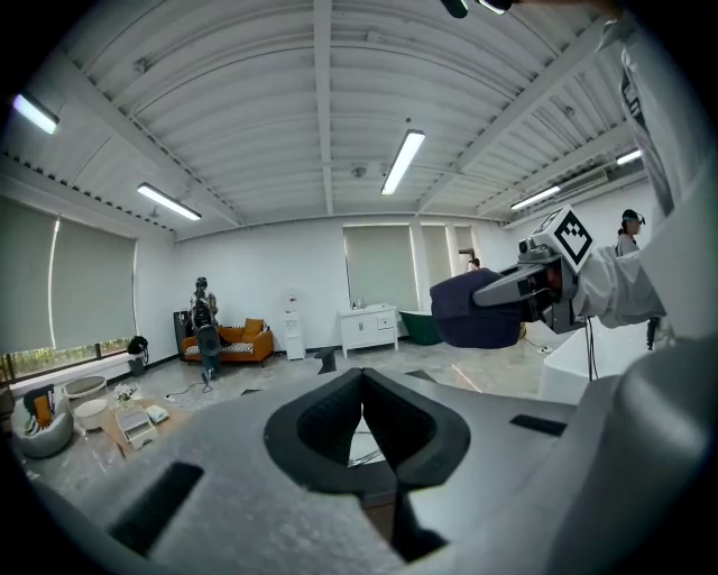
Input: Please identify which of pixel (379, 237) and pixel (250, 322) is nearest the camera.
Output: The closer one is pixel (250, 322).
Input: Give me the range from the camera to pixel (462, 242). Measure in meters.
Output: I'd say 3.81 m.
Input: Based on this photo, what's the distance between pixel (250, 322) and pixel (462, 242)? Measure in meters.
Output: 5.14 m
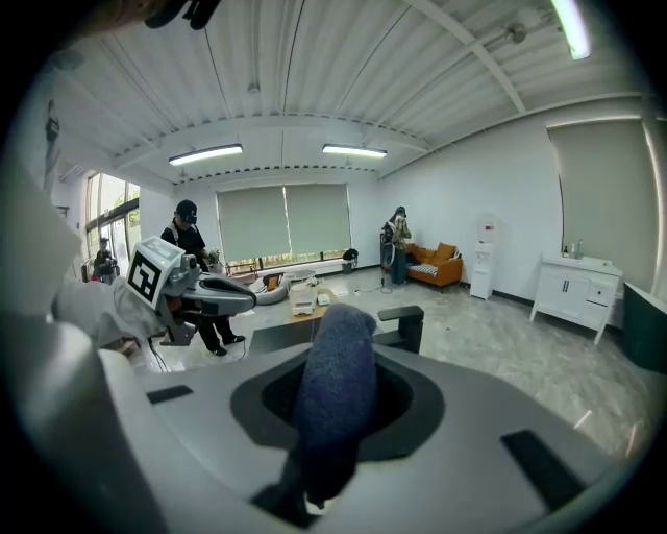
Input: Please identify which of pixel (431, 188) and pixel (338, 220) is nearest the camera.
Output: The closer one is pixel (431, 188).
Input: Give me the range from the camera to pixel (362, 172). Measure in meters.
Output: I'd say 4.00 m.
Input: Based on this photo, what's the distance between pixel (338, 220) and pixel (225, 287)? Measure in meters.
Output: 4.10 m
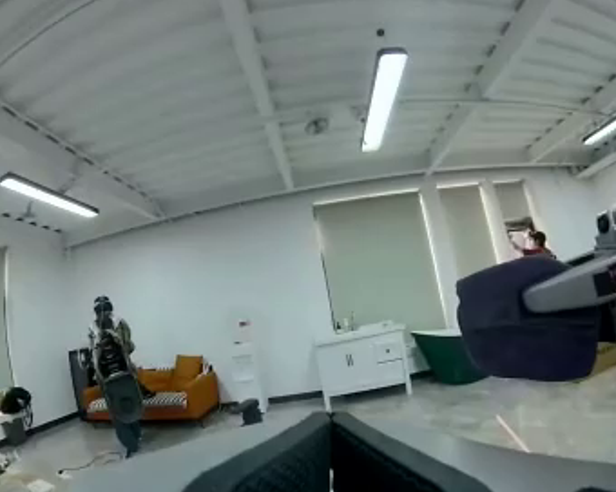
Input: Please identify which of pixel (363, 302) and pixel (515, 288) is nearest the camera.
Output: The closer one is pixel (515, 288).
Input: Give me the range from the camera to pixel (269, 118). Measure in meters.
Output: I'd say 2.13 m.
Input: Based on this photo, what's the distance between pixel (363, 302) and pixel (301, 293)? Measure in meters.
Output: 0.80 m
